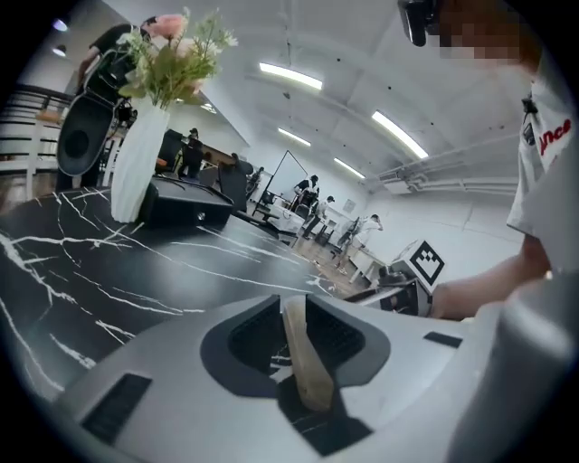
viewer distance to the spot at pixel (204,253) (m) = 0.24
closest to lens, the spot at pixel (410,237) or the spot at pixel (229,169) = spot at pixel (229,169)
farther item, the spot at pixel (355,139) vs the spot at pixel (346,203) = spot at pixel (346,203)
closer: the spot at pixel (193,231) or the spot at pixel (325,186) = spot at pixel (193,231)
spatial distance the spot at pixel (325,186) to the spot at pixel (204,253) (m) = 5.41
